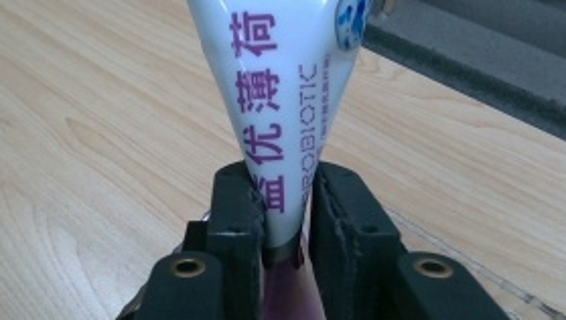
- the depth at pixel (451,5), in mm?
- About 1427 mm
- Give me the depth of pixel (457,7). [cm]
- About 142.4 cm
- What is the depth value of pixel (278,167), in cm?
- About 8.3 cm
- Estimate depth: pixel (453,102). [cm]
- About 31.5 cm
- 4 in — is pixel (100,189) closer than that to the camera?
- No
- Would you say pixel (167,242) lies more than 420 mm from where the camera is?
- No
